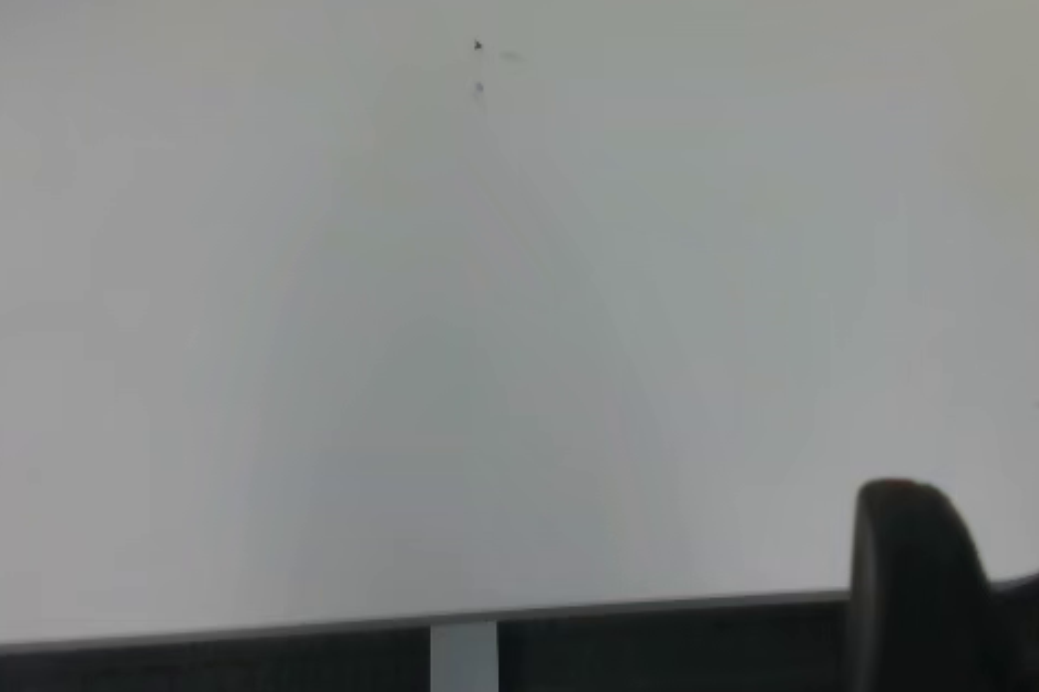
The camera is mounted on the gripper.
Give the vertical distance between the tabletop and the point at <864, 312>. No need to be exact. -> 0.00 meters
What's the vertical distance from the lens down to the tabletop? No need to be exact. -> 0.47 meters
